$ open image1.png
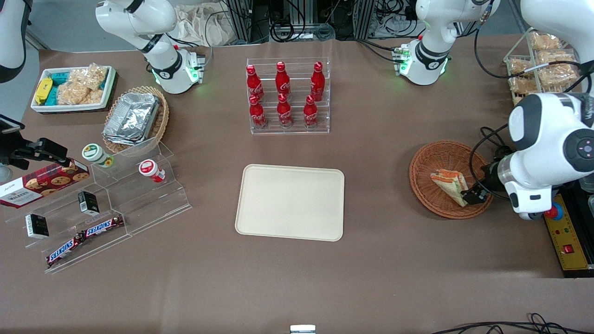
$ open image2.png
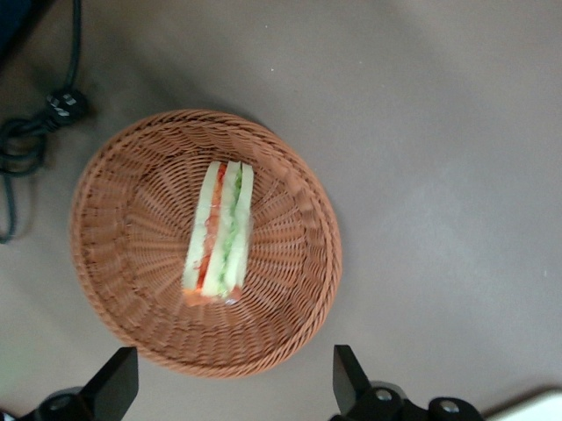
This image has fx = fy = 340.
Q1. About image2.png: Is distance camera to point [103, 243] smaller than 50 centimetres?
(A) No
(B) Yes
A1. B

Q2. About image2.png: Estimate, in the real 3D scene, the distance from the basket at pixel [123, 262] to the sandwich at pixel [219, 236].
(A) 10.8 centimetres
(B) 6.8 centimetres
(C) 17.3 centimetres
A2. C

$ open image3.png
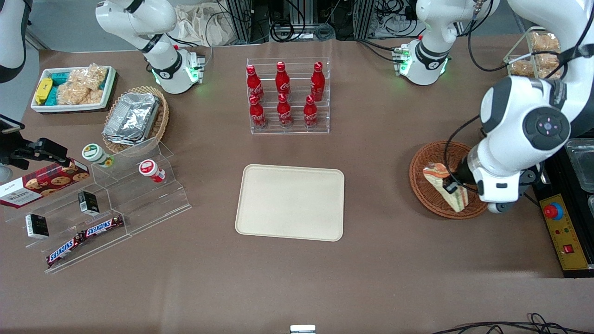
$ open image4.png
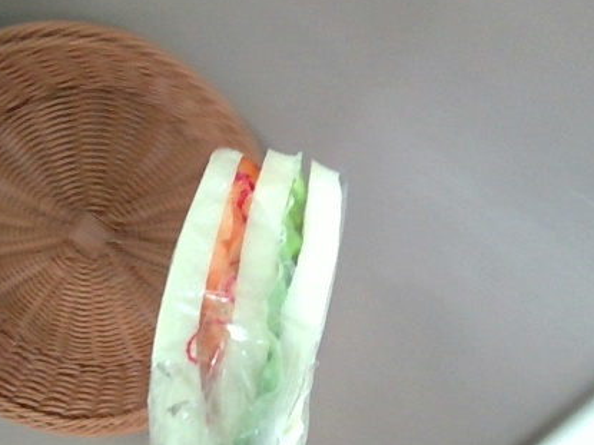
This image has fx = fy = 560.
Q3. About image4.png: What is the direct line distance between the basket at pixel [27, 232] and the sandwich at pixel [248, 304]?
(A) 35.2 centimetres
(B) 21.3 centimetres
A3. A

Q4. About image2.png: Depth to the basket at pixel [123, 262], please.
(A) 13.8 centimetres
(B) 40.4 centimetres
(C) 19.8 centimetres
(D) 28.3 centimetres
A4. B

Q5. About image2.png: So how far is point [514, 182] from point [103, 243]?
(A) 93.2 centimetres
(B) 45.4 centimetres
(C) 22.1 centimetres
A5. B

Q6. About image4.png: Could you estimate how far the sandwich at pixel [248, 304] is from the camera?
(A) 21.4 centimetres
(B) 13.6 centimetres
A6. B

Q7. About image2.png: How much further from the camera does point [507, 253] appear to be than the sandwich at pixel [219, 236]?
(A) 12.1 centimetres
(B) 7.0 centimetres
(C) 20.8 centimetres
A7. B

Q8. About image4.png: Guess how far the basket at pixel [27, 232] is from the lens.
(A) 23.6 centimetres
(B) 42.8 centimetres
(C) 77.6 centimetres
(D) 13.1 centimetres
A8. B

